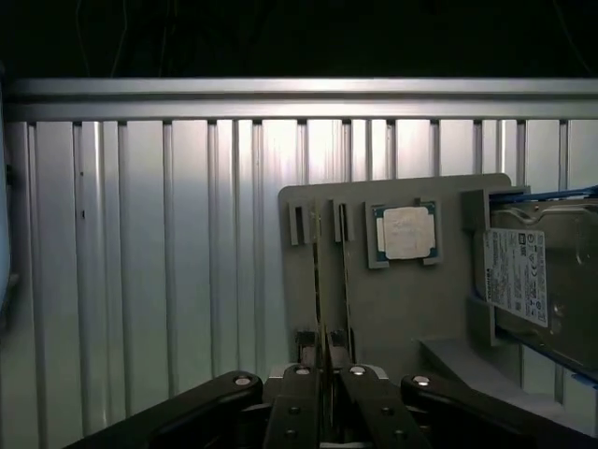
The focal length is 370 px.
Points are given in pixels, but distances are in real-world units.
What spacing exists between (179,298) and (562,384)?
0.36 m

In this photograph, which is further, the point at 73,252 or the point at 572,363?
the point at 73,252

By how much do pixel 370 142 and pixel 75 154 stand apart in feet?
0.87

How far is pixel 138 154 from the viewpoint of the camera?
32.5 centimetres

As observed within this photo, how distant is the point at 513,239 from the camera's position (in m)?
0.26

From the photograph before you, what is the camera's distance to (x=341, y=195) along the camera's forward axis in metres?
0.32

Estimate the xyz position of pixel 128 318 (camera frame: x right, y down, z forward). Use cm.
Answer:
(-15.2, 8.0, 32.7)

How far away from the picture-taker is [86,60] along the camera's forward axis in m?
1.15

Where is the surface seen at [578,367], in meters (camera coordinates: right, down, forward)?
(0.161, 0.079, 0.208)

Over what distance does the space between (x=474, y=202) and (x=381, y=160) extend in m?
0.09

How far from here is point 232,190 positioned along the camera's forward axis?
32.7 cm

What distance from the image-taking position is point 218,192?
0.33m

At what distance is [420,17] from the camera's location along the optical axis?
1.12m

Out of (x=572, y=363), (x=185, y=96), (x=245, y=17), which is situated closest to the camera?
(x=572, y=363)

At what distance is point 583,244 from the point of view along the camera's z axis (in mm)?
200

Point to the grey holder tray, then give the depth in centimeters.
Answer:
(392, 308), 32.6 centimeters

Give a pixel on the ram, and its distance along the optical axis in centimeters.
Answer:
(315, 270), 32.3 centimeters

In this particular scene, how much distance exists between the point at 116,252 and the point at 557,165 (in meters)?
0.41

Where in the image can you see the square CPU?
(407, 233)

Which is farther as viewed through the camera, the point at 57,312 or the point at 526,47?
the point at 526,47
